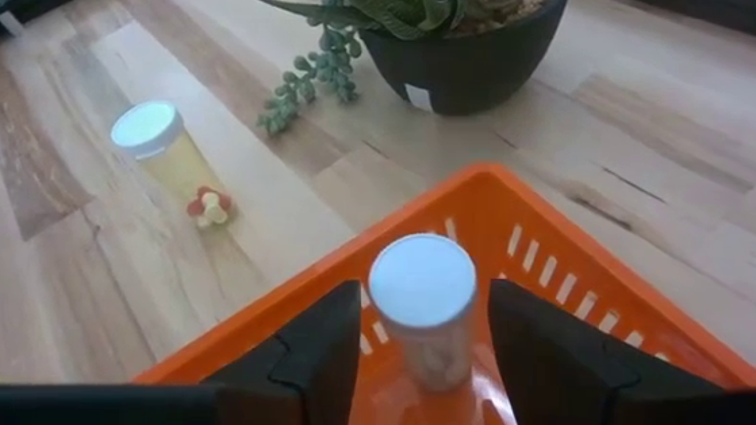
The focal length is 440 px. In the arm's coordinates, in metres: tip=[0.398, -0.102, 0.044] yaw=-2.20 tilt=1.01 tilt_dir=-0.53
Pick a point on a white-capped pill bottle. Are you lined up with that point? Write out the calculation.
White-capped pill bottle: pixel (422, 293)
Spot straight below the gripper: (426, 294)
Error right in the image ≈ 0.000 m
Error up in the image ≈ -0.001 m
Image right, in the arm's axes = (cos(yaw), sin(yaw)) = (cos(-2.20), sin(-2.20)) = (-0.589, -0.808)
Image up, in the arm's axes = (-sin(yaw), cos(yaw)) = (0.808, -0.589)
Move = error right × image right + error up × image up = 0.000 × (-0.589, -0.808) + (-0.001) × (0.808, -0.589) = (-0.001, 0.001) m
Target = tip + move = (0.398, -0.102) + (-0.001, 0.001) = (0.397, -0.101) m
Distance to move = √((-0.001)² + 0.001²) = 0.001 m
Lined up (within 0.02 m)? 0.001 < 0.02, so yes
